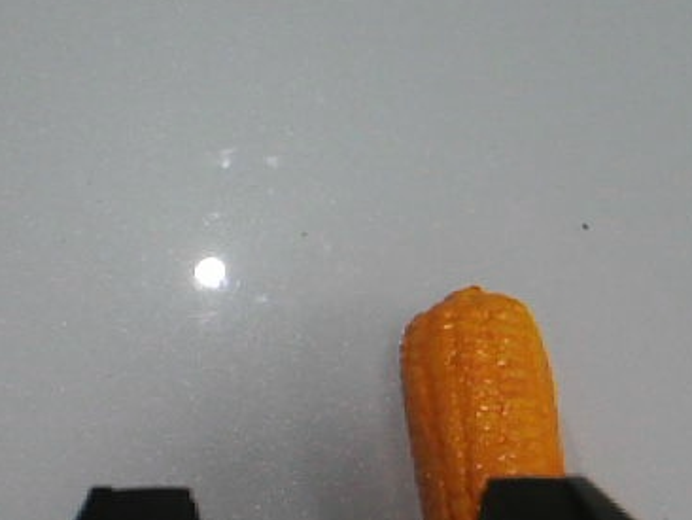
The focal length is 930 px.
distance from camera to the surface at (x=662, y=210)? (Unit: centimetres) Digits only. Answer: 33.5
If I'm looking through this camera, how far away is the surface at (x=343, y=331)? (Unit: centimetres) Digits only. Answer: 32.1
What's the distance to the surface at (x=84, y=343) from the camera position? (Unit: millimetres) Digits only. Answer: 325
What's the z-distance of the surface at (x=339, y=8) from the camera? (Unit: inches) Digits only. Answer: 15.6
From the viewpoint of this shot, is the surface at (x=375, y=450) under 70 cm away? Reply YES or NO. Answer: YES
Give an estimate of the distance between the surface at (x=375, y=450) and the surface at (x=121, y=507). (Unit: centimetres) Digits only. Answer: 20.0
